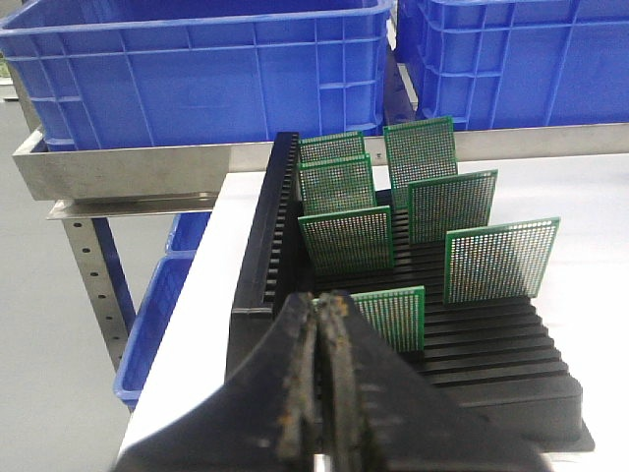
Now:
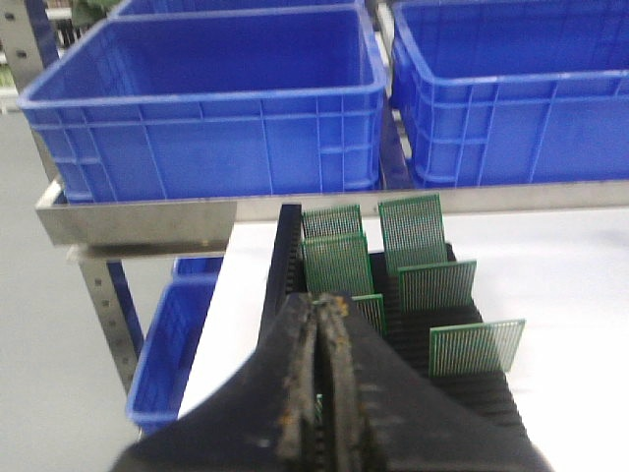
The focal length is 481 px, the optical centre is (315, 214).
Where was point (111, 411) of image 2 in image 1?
[103, 396]
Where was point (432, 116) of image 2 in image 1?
[442, 44]
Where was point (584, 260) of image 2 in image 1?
[609, 198]
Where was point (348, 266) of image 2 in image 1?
[350, 191]
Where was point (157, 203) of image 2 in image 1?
[144, 148]
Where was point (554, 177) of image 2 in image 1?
[573, 118]
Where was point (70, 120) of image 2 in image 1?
[47, 52]
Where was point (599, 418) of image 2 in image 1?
out of view
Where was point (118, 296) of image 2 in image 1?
[108, 268]
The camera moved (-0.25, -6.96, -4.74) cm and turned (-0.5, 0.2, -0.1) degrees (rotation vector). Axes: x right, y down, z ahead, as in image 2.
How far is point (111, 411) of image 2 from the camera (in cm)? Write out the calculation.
Same point in image 1: (103, 396)
Lens distortion: small
With the camera's turn undone = (103, 396) rotated by (0.5, -0.2, 0.1) degrees = (101, 391)
Parallax in y = 391 - 411 = -20 px
Pixels from centre = 391 - 214 = 177 px
Depth = (focal length × move down - pixels from centre × move ahead) / parallax = (481 × (-6.96) - 177 × (-4.74)) / (-20) = (-3347.76 - (-838.98)) / (-20) = -2508.78 / (-20) = 125.4 cm
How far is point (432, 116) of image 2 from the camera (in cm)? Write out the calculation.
Same point in image 1: (442, 44)
Lens distortion: small
With the camera's turn undone = (442, 44) rotated by (0.5, -0.2, 0.1) degrees = (441, 40)
Parallax in y = 40 - 116 = -76 px
Pixels from centre = 40 - 214 = -174 px
Depth = (focal length × move down - pixels from centre × move ahead) / parallax = (481 × (-6.96) - (-174) × (-4.74)) / (-76) = (-3347.76 - 824.76) / (-76) = -4172.52 / (-76) = 54.9 cm
